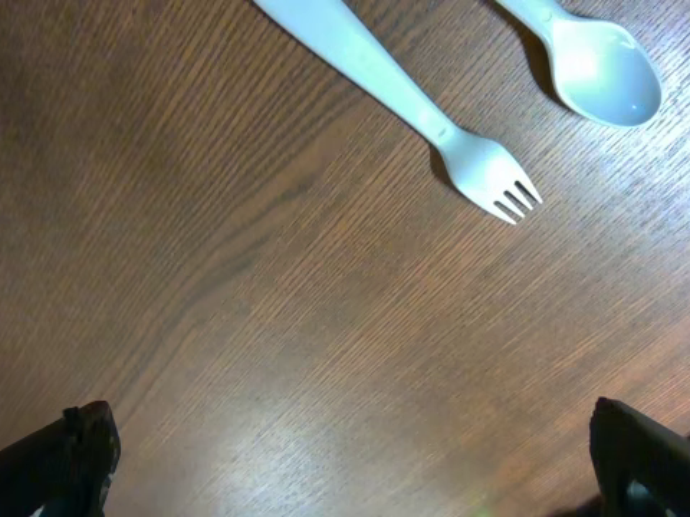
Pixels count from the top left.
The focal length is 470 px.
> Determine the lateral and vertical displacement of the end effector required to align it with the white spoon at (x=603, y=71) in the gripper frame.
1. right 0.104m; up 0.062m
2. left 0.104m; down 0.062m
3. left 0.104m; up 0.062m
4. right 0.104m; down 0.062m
1. right 0.104m; up 0.062m
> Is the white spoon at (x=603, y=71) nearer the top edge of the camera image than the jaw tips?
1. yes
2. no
1. yes
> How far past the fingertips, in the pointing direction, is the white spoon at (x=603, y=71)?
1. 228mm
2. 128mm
2. 128mm
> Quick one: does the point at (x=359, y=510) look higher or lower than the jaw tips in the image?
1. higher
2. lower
2. lower
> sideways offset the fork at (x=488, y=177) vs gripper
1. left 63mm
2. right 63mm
2. right 63mm
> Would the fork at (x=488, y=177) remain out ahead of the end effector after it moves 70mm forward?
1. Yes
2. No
1. Yes
